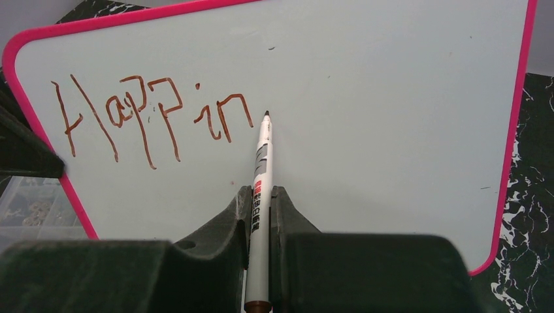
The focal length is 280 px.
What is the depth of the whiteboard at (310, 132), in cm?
20.2
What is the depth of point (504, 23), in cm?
19.1
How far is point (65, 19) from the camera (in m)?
0.61
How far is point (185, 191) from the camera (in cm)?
20.7
